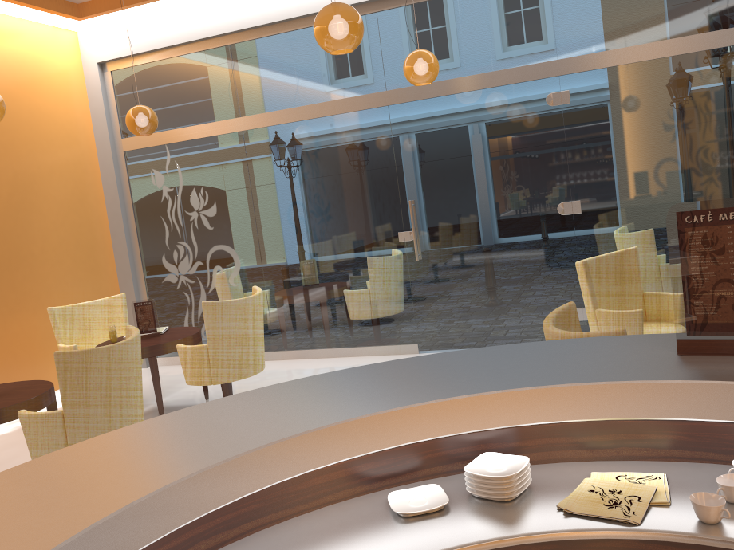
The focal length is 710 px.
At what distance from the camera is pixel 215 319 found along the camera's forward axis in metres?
5.41

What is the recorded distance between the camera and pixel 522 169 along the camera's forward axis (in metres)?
6.57

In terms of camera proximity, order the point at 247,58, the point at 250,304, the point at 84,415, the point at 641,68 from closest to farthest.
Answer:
the point at 84,415
the point at 250,304
the point at 641,68
the point at 247,58

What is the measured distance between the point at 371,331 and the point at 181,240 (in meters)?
2.42

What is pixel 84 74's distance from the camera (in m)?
7.97

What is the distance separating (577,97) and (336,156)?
94.5 inches

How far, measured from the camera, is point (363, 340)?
7.38 m

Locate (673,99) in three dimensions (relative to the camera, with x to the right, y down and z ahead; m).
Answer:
(2.65, -1.52, 6.05)

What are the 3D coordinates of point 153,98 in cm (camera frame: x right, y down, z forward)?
(-235, -195, 782)

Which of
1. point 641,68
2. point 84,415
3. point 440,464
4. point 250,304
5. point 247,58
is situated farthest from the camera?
point 247,58

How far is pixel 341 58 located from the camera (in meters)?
7.01

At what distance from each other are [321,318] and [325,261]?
0.61 m

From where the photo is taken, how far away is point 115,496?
4.77 feet

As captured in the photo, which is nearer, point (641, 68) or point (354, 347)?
point (641, 68)

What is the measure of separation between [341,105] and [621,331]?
4951 millimetres

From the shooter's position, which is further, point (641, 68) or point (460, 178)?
point (460, 178)

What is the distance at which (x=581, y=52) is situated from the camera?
20.5 ft

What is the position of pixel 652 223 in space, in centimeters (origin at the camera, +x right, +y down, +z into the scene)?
(254, -46, 625)

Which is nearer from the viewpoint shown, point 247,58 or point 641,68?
point 641,68

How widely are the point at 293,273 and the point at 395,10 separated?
2.84 metres

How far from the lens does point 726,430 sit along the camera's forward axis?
1.84 metres

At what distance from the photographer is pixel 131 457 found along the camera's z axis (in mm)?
1682

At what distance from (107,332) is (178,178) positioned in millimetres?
1927
